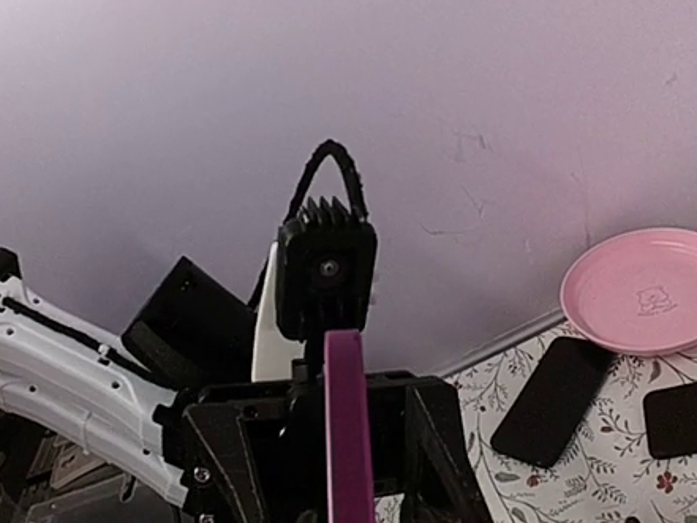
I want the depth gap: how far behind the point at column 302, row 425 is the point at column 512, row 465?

23.2 centimetres

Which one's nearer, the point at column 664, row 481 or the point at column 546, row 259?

The point at column 664, row 481

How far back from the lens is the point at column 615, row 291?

53.8 centimetres

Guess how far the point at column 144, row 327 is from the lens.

27.1 centimetres

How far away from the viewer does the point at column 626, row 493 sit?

36.5 centimetres

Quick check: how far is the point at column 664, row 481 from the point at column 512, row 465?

13.8 centimetres

